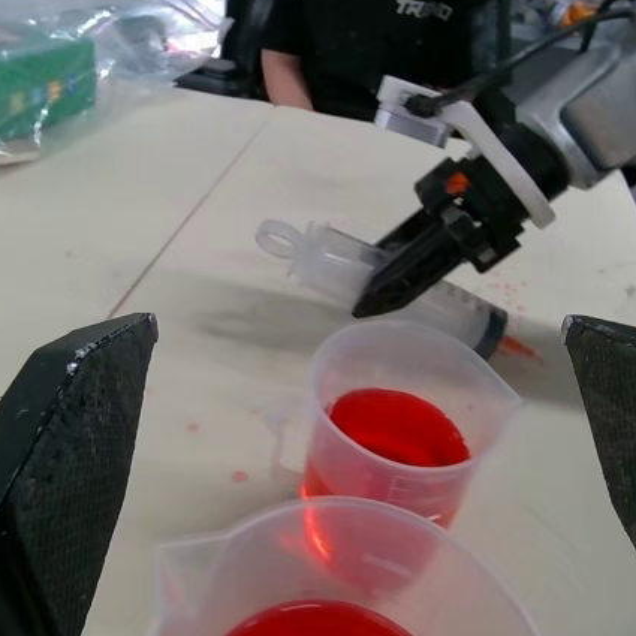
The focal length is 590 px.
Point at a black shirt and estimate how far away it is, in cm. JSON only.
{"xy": [371, 5], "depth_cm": 95.6}
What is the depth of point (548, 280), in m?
0.46
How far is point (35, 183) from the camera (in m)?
0.48
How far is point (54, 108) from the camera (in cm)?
53.9
